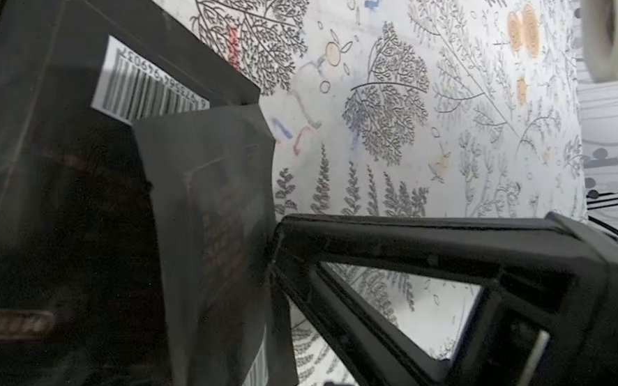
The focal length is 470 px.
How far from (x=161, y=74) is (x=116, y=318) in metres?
0.054

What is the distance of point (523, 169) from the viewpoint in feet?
1.173

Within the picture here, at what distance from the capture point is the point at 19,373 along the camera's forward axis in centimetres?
8.7

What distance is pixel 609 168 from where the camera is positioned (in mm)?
558

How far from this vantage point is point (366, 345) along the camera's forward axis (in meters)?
0.134

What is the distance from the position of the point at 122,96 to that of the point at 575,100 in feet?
1.617

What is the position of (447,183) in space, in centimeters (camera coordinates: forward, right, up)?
(25.9, 7.0, 0.6)

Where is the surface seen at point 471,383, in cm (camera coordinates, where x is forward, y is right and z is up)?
(12.2, 3.7, -4.1)

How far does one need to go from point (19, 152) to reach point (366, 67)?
148 millimetres

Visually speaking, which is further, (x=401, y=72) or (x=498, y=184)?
(x=498, y=184)

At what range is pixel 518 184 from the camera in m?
0.350

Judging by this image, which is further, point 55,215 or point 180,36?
point 180,36

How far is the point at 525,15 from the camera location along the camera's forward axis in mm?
371

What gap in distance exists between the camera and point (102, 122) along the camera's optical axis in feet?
0.308

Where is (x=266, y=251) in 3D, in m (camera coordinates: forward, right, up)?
(0.144, -0.013, -0.016)

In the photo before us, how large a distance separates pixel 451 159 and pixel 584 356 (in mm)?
164

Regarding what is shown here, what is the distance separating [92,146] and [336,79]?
0.110m

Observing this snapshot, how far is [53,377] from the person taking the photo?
9.3 cm

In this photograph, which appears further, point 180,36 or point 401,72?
point 401,72

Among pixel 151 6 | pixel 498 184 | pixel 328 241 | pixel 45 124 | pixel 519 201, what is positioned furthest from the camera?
pixel 519 201

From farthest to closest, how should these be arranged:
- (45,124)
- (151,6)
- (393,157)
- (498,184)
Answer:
(498,184) → (393,157) → (151,6) → (45,124)

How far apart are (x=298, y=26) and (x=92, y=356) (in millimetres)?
118

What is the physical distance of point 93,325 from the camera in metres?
0.099
